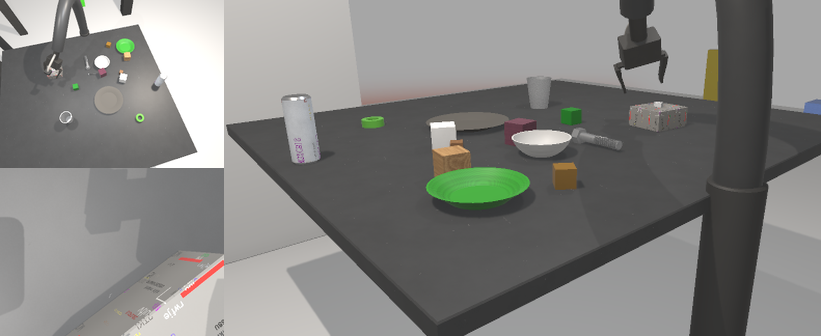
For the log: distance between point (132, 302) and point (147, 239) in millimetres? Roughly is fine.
40
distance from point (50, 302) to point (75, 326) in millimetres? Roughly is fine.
18
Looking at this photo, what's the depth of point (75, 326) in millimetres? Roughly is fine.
191
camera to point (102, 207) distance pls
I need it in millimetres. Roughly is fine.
192
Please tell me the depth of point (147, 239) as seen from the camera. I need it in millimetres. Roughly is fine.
198
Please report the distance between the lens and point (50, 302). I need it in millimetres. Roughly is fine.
187
